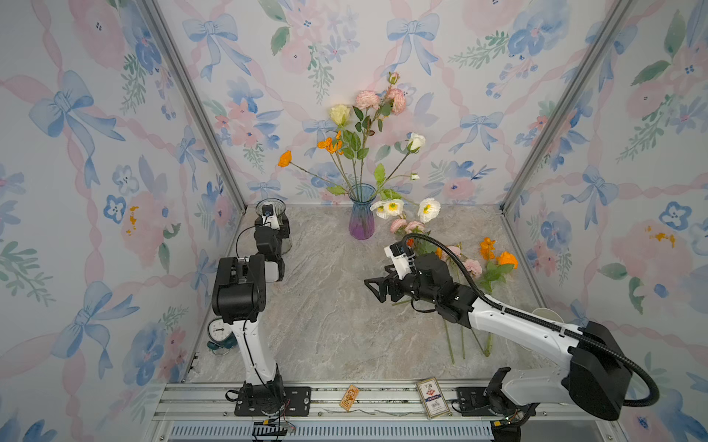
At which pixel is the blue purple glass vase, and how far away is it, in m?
(362, 223), 1.088 m
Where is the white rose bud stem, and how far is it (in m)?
(416, 141), 0.831 m
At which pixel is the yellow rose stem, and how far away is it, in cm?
(340, 115), 89.2 cm
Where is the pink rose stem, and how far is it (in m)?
(370, 110), 0.914 m
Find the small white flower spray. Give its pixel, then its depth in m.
(392, 203), 0.686 m
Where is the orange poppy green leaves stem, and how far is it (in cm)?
(503, 263), 100.5 cm
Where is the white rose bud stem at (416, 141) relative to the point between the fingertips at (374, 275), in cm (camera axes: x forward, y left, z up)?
4.5, -12.7, 39.6
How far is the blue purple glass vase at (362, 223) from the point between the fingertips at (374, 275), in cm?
34.3
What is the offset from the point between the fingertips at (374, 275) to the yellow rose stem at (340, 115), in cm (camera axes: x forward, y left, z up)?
10.6, 10.5, 50.3
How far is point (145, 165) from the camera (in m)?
0.699
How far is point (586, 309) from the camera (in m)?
0.832
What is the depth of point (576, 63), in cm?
82.3
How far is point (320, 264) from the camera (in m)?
1.046
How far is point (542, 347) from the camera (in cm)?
47.2
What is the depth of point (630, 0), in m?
0.680
